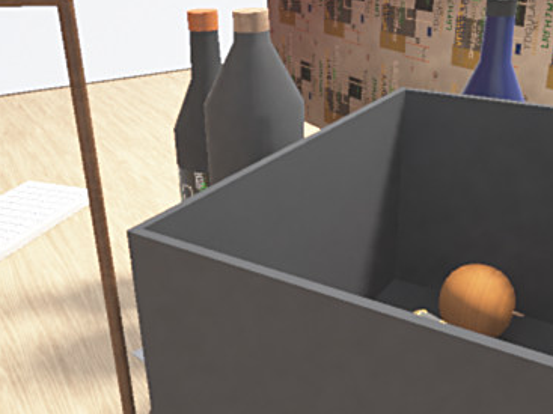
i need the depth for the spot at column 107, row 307 42cm
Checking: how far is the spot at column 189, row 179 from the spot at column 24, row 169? 57cm
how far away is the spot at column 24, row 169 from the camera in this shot 112cm
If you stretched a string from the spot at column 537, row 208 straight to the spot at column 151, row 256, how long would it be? 40cm
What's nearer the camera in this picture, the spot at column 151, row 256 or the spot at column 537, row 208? the spot at column 151, row 256
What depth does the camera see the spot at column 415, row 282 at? 73cm
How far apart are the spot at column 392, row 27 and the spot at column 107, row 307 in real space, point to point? 113cm
